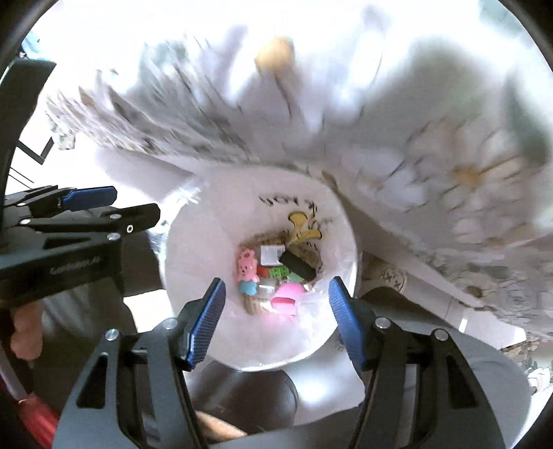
the pink cup at 287,297 to the bag at 207,242 dist:
20.4 cm
pixel 341,168 depth estimate:
10.8 cm
farther target (the bag at 207,242, the toy at 247,268):
the toy
